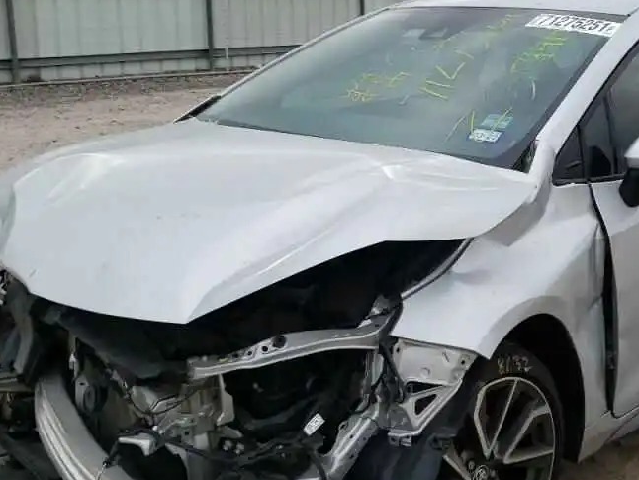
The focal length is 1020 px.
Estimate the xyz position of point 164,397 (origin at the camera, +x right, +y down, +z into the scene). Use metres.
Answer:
(-0.37, 0.38, 2.52)

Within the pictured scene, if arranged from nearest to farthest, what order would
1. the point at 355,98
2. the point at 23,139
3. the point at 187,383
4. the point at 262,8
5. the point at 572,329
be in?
the point at 187,383 < the point at 572,329 < the point at 355,98 < the point at 23,139 < the point at 262,8

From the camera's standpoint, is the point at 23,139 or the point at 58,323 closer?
the point at 58,323

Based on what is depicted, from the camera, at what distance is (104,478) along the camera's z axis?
252 centimetres

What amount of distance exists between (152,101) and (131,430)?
1185cm

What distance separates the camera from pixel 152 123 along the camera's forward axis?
11.6 metres

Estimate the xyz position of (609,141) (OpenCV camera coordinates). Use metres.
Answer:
(0.92, -0.32, 3.18)

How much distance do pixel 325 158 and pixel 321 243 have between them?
53 centimetres

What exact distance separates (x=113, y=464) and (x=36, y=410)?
43 centimetres

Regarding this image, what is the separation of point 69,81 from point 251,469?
14.0 m

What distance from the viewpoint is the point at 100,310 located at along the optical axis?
95.9 inches

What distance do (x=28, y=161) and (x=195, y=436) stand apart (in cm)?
139

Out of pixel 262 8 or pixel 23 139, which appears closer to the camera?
pixel 23 139

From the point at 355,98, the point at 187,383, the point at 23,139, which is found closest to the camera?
the point at 187,383

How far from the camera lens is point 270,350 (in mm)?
2450

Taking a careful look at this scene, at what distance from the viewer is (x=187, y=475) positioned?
248cm

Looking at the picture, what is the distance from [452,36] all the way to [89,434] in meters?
1.91

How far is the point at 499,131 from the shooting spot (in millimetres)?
3118

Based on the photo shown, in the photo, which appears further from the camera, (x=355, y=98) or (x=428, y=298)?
(x=355, y=98)

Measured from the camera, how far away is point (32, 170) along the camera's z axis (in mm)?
3273

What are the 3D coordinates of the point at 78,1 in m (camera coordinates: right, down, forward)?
(-3.50, -3.50, 15.61)

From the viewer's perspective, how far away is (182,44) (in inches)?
669

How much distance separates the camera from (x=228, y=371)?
7.96 ft
